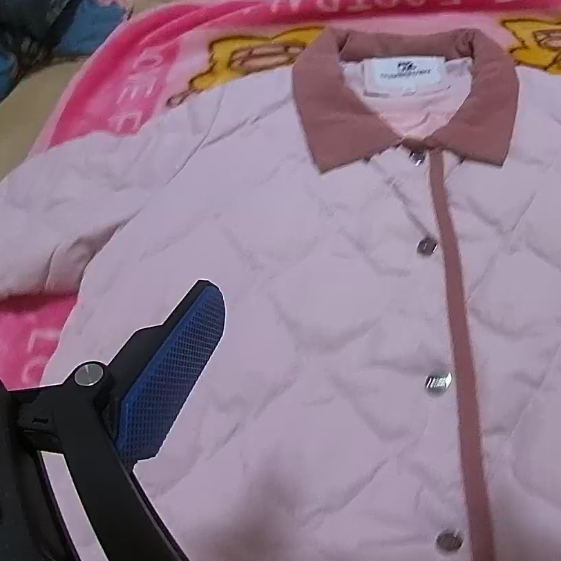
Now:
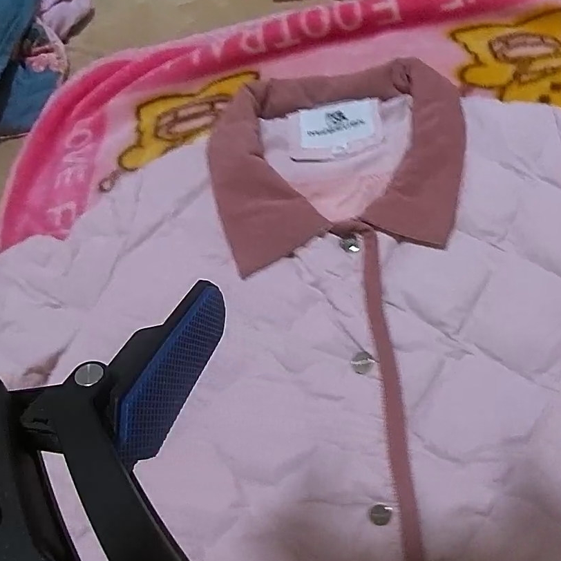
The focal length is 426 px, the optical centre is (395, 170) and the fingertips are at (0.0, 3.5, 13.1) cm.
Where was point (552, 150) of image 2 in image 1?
out of view
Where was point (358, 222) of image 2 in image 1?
[427, 140]
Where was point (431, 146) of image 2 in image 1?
[492, 91]
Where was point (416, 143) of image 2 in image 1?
[479, 88]
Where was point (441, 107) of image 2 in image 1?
[500, 65]
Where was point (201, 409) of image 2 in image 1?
[268, 282]
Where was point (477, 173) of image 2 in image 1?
[527, 118]
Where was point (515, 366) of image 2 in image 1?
[558, 264]
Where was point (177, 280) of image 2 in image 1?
[252, 172]
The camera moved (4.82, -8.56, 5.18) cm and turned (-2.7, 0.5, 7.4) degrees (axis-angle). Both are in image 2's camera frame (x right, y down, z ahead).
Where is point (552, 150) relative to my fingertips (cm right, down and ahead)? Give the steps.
Match in image 1: out of view, so can't triangulate
Depth by eye ≈ 34.1 cm
Right of the camera ≈ 13.2 cm
Down from the camera ≈ -1.6 cm
Offset = (right, down, depth) − fingertips = (13.2, -1.6, 34.1) − (0.0, 3.5, 13.1) = (13.2, -5.1, 21.0) cm
Is that point where the fingertips would close? no
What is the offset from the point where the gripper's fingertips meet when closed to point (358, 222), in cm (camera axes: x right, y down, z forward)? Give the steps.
Match in image 1: (427, 140)
Lens distortion: small
With the camera's turn undone = (427, 140) rotated by (2.7, -0.5, -7.4) degrees = (418, 116)
Parallax in y = 116 − 222 = -106 px
Pixels from centre = 116 − 170 = -54 px
Depth = (focal length × move down − pixels from centre × move ahead) ÷ parallax = (426 × (-8.56) − (-54) × 5.18) ÷ (-106) = (-3646.56 − (-279.72)) ÷ (-106) = -3366.84 ÷ (-106) = 31.8 cm
Right of the camera = (x − centre x) × depth ÷ focal length = (358 − 395) × 31.8 ÷ 426 = -2.8 cm
Down from the camera = (y − centre y) × depth ÷ focal length = (222 − 170) × 31.8 ÷ 426 = 3.9 cm
Offset = (right, down, depth) − fingertips = (-2.8, 3.9, 31.8) − (0.0, 3.5, 13.1) = (-2.8, 0.4, 18.7) cm
Is that point where the fingertips would close? no
